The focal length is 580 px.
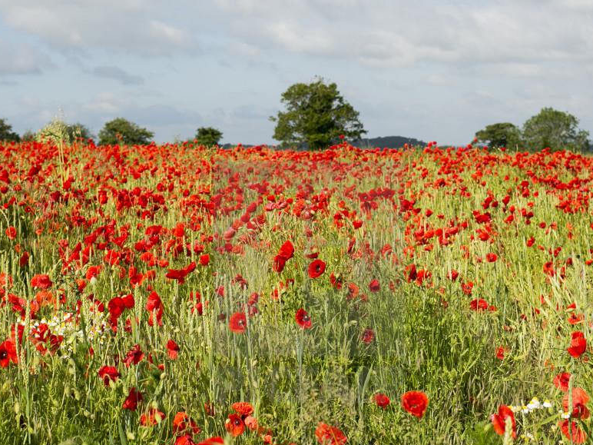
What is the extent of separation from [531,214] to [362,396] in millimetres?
2923

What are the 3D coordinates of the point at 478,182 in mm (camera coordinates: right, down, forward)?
(2250, -492, 7142)

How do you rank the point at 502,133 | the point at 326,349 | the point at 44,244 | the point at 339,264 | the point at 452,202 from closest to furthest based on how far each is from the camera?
1. the point at 326,349
2. the point at 339,264
3. the point at 44,244
4. the point at 452,202
5. the point at 502,133

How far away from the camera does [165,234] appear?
426cm

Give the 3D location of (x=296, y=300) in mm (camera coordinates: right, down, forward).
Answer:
(-1, 330, 2427)

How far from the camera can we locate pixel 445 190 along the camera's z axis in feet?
22.5

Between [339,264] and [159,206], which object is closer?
[339,264]

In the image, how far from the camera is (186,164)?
26.5 feet

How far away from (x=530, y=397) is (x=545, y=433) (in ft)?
0.63

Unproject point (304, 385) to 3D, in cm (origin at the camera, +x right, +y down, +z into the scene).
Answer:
(3, 60, 209)

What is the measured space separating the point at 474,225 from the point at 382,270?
2.83 m

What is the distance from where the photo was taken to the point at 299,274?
2622 millimetres

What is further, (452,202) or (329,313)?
(452,202)

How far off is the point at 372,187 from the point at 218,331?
8.03 ft

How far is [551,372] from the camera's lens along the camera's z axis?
2.41 meters

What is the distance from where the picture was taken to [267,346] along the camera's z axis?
7.50 ft

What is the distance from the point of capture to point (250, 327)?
2323 millimetres

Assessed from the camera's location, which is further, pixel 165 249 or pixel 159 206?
pixel 159 206

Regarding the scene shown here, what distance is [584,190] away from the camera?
579cm

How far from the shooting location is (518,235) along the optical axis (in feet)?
16.7

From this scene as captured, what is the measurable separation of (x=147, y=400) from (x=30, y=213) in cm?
378

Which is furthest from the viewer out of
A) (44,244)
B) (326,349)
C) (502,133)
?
(502,133)

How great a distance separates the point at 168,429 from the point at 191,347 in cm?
44
